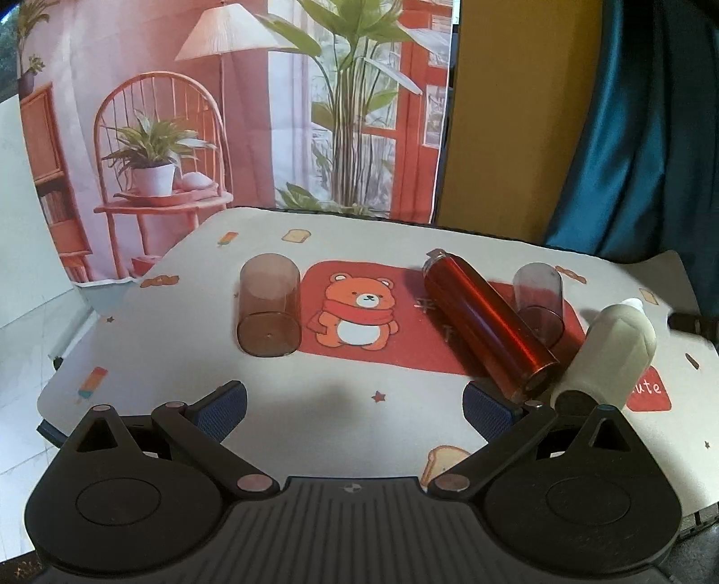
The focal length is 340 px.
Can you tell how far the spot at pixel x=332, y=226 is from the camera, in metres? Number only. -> 0.558
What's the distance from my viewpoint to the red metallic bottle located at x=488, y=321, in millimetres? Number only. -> 310
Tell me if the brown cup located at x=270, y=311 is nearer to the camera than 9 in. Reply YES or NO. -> NO
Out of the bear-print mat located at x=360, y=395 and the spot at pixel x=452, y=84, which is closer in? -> bear-print mat located at x=360, y=395
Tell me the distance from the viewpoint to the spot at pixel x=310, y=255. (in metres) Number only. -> 0.485
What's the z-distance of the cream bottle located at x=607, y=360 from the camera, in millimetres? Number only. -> 237
